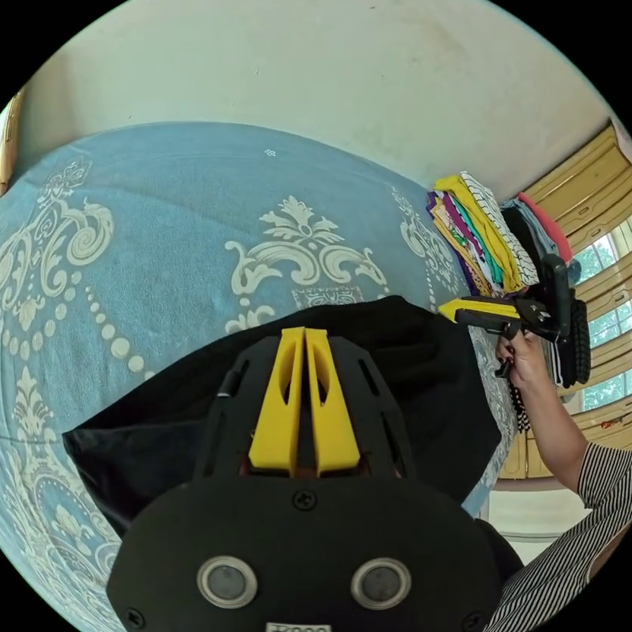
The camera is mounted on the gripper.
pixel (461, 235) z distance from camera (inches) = 30
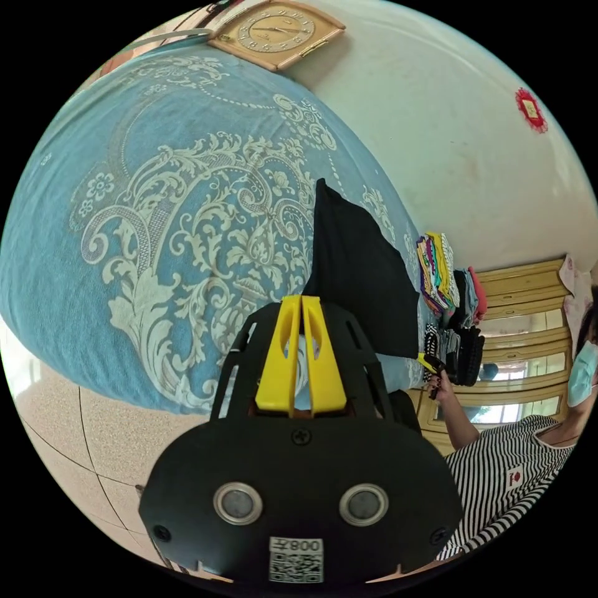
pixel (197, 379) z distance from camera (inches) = 8
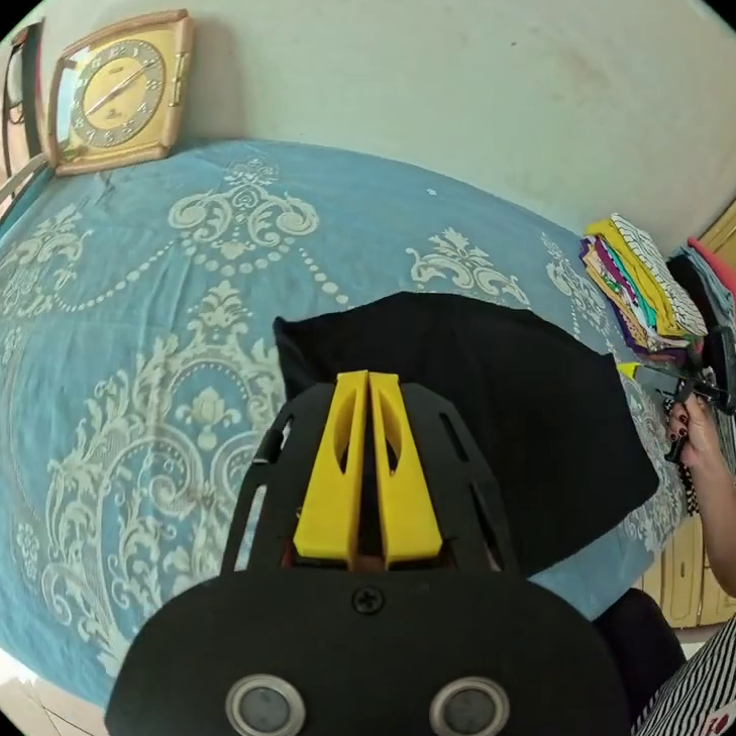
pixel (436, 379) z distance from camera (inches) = 19
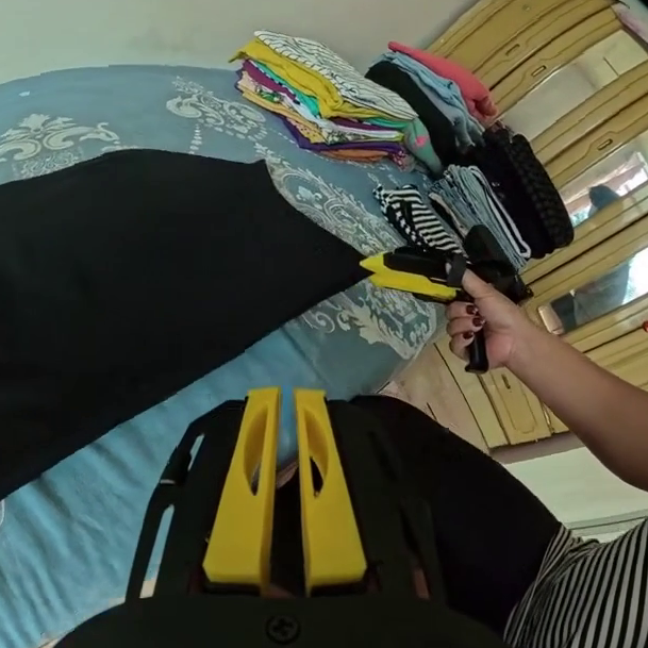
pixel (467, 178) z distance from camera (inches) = 49
